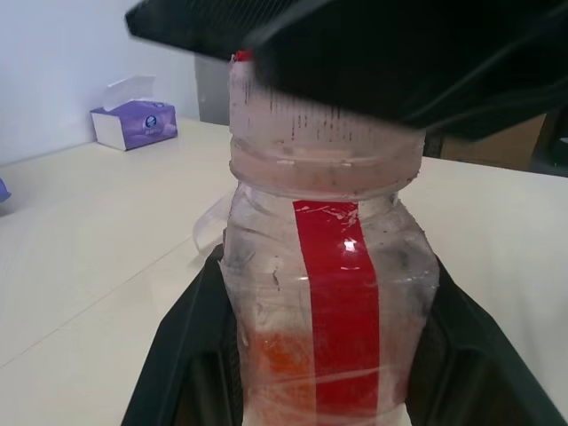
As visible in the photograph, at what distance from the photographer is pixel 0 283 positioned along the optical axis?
29.3 cm

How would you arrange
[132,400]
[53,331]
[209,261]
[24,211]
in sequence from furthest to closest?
[24,211]
[53,331]
[209,261]
[132,400]

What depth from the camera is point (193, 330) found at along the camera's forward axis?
0.060 metres

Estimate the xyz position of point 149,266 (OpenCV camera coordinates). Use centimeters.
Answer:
(-12.3, 4.8, 31.7)

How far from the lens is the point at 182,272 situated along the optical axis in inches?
12.28

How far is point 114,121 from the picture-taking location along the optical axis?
0.589 m

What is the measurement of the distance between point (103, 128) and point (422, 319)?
0.673 meters

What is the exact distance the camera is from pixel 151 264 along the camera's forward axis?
0.321m

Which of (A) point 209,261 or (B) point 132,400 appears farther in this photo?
(A) point 209,261

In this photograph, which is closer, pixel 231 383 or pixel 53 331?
pixel 231 383

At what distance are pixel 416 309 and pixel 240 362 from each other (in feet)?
0.111

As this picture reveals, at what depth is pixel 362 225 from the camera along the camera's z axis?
0.197 feet

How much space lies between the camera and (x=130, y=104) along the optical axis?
2.023ft

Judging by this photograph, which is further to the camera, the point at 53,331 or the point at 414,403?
the point at 53,331

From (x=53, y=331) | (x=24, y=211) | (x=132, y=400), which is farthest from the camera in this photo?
(x=24, y=211)

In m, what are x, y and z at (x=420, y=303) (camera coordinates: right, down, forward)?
(0.024, 0.016, 0.061)

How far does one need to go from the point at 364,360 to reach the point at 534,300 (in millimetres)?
280

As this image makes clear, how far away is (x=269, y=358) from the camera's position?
0.063m

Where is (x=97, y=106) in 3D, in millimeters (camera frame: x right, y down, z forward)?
(-345, -198, 639)

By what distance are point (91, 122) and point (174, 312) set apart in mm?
690

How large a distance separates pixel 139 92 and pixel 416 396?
68.6 centimetres

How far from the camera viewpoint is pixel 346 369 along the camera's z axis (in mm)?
62
